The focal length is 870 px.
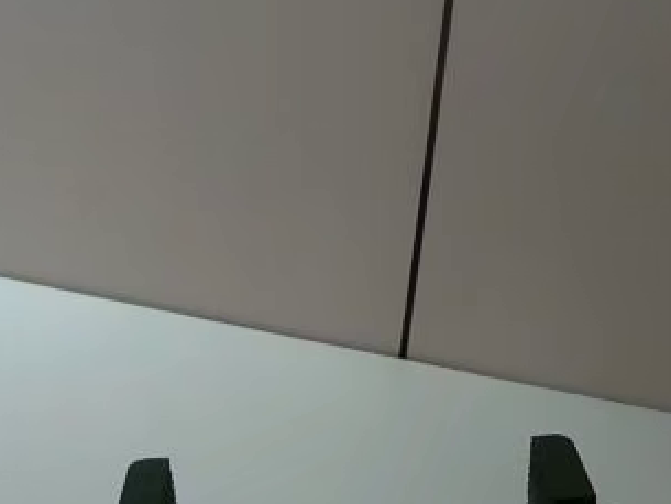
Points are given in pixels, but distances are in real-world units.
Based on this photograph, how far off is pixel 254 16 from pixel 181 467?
0.737 feet

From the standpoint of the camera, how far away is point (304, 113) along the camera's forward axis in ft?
1.471

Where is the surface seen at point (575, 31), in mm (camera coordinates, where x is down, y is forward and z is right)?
(-102, 397, 111)

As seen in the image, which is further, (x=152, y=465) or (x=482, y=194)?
(x=482, y=194)

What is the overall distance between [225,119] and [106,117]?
2.77 inches

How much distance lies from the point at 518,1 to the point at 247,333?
246mm

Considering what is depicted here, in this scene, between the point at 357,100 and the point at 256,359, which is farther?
the point at 256,359

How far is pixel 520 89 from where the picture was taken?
41.6 cm

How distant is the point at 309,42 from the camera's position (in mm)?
430

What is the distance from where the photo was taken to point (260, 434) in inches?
17.48

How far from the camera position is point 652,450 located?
45.2 cm

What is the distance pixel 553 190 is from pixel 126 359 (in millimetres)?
250

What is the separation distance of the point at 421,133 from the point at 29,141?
0.748 ft

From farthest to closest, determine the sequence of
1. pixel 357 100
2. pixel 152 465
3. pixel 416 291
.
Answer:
1. pixel 416 291
2. pixel 357 100
3. pixel 152 465

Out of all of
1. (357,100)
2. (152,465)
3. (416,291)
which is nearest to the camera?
(152,465)

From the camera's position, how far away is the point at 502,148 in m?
0.431

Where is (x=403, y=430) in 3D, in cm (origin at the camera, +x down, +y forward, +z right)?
(9.2, 45.4, 3.5)

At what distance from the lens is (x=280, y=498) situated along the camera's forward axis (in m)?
0.408

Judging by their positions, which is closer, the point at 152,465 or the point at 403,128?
the point at 152,465

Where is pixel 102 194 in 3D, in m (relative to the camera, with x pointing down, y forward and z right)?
(-0.034, 0.502, -0.135)

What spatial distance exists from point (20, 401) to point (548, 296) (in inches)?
11.16

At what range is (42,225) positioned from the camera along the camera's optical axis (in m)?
0.522

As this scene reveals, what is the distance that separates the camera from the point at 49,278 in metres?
0.540
